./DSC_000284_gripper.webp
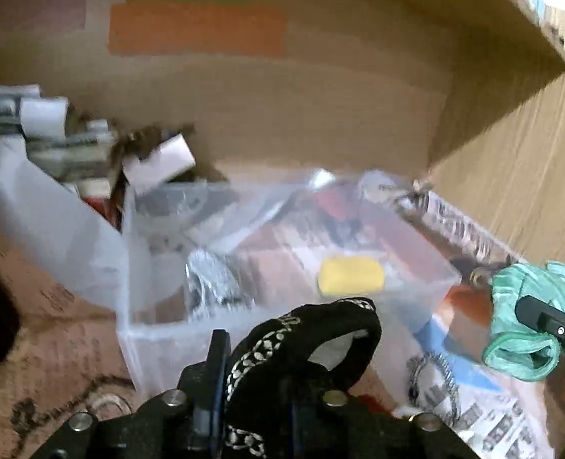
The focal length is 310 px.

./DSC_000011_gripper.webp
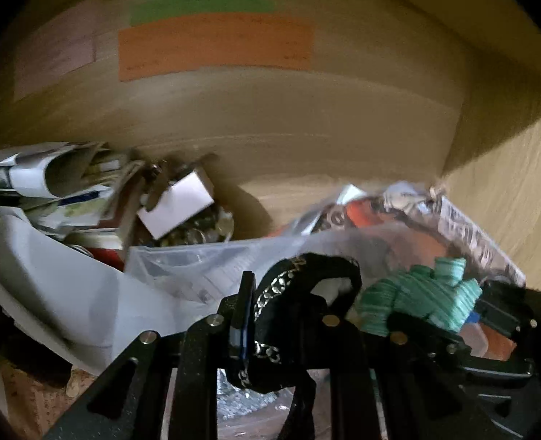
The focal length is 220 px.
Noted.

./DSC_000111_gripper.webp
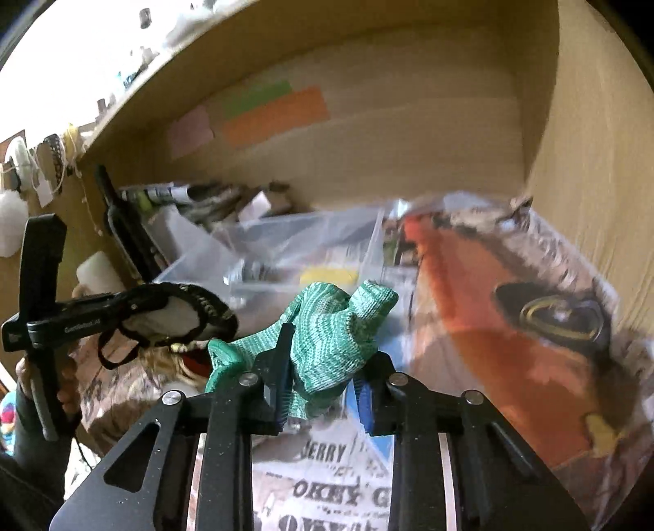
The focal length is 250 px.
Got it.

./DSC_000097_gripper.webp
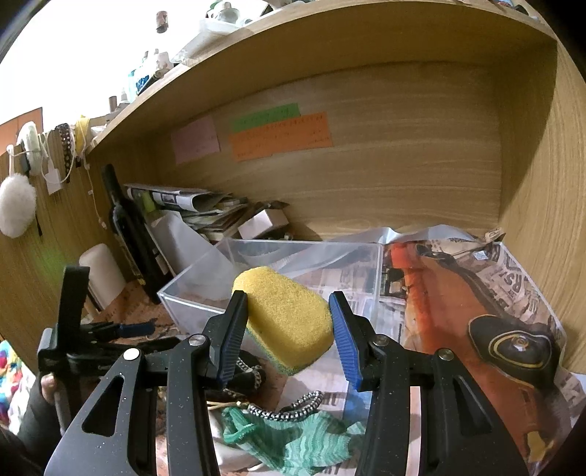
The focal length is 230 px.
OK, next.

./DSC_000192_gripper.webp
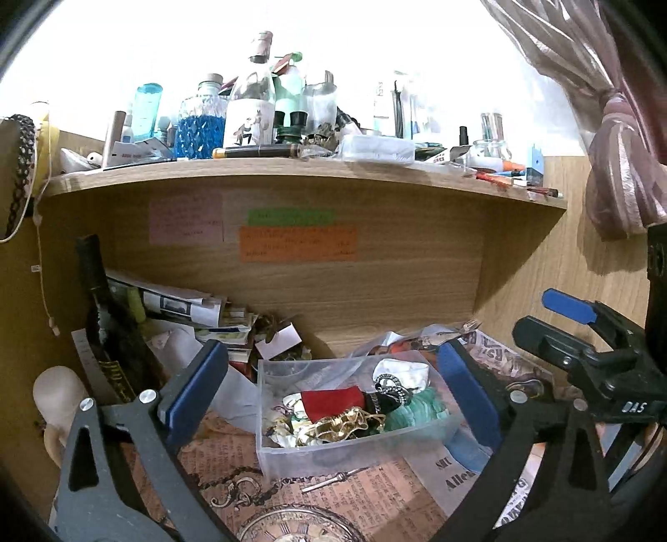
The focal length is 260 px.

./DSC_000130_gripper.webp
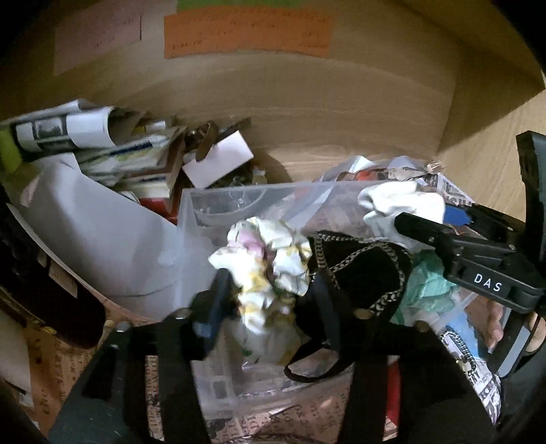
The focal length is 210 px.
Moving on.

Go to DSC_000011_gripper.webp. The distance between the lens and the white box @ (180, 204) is 19.1 cm.
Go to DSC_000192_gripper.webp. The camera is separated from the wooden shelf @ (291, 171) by 20.0 cm.
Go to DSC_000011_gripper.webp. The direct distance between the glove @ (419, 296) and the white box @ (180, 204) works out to 20.1 cm.
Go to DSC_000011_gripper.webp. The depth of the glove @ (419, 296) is 10.9 cm.
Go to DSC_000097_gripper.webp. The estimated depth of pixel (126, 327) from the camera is 22.4 cm.
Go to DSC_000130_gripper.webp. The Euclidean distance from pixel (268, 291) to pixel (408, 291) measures 12.1 cm.
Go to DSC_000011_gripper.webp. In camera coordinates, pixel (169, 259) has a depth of 16.5 cm.
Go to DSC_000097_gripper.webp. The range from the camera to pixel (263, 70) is 23.3 cm.
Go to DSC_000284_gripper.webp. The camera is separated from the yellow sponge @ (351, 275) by 27.6 cm.
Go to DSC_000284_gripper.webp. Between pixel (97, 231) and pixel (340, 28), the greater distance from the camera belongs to pixel (340, 28).
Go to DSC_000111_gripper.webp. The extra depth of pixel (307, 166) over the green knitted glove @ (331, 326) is 32.3 cm.
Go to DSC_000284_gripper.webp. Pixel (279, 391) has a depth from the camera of 8.4 cm.
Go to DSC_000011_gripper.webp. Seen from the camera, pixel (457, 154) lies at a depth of 29.3 cm.
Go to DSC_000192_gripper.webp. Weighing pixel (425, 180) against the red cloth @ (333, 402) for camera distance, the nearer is pixel (425, 180).
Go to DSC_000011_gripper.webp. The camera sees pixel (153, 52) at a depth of 15.1 cm.
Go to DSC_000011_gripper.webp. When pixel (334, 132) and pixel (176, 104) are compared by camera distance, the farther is pixel (334, 132).
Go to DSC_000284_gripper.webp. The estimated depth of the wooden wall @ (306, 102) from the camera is 39.2 cm.
